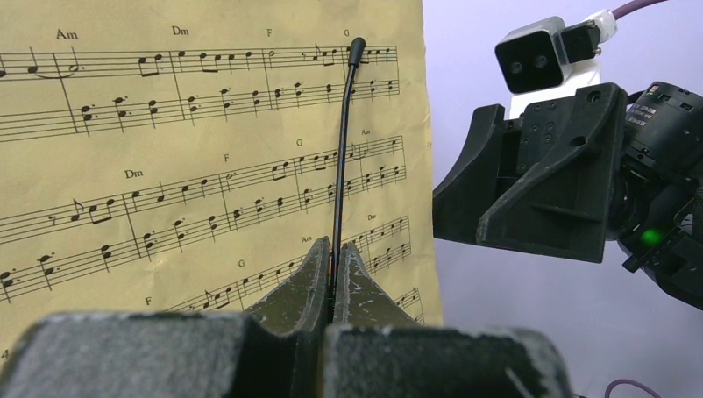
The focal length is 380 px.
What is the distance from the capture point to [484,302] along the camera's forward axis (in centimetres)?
71.2

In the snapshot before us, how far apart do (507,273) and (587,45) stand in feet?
1.651

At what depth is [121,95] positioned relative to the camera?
0.124 m

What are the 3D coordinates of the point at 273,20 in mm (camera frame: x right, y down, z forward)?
(-31, -70, 149)

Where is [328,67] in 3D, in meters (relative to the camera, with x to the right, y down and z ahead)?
(-0.010, -0.057, 0.165)

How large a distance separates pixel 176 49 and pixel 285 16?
0.045m

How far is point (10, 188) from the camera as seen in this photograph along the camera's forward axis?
0.111 metres

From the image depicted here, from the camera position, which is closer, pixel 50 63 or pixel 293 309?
pixel 293 309

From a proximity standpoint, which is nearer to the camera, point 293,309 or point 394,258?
point 293,309

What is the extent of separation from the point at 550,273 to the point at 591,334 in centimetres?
13.1

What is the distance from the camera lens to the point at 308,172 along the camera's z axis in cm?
16.7

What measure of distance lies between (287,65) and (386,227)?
91 mm

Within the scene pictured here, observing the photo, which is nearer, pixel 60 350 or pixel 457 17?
pixel 60 350

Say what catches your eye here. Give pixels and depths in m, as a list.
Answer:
- pages (159, 167): 0.131 m

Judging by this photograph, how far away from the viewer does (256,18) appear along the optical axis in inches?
5.72

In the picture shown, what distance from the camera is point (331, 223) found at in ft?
0.577

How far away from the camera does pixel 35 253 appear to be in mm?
116

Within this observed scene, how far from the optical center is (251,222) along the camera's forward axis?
0.507 ft
